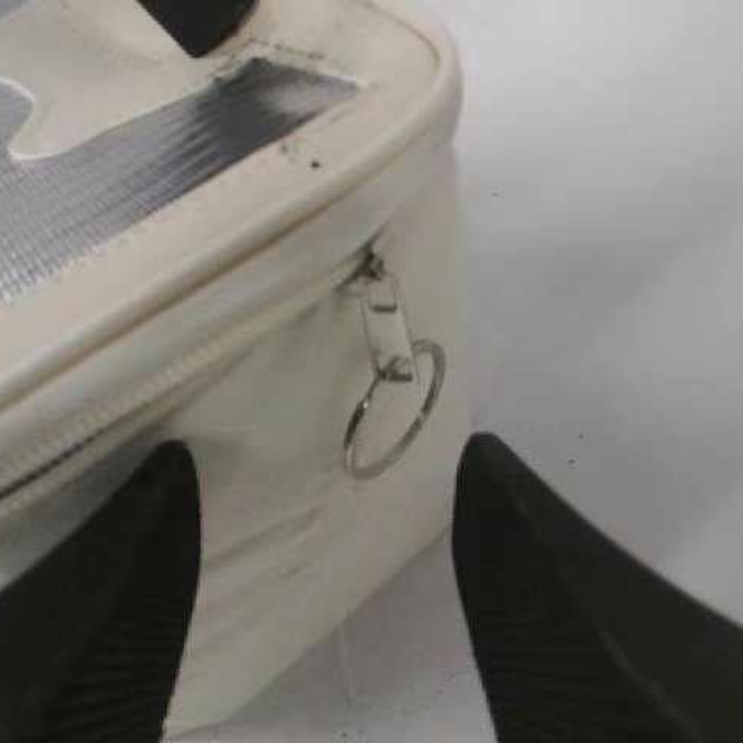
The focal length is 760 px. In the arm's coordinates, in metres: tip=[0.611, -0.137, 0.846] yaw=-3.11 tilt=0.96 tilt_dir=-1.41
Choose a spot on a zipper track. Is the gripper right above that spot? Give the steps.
Zipper track: pixel (147, 389)
Where the gripper would land: (389, 622)
Error right in the picture: about -0.021 m
Error up in the picture: about 0.008 m
Picture right, in the arm's axes = (cos(yaw), sin(yaw)) = (cos(-3.11), sin(-3.11)) = (-1.000, -0.032)
Picture up, in the arm's axes = (-sin(yaw), cos(yaw)) = (0.032, -1.000)
Move = error right * picture right + error up * picture up = -0.021 * (-1.000, -0.032) + 0.008 * (0.032, -1.000) = (0.021, -0.007) m
New position = tip + move = (0.611, -0.137) + (0.021, -0.007) = (0.632, -0.144) m
Length of the move = sqrt(0.021^2 + (-0.007)^2) = 0.022 m
Lined up (within 0.02 m)? 0.022 >= 0.02, so no
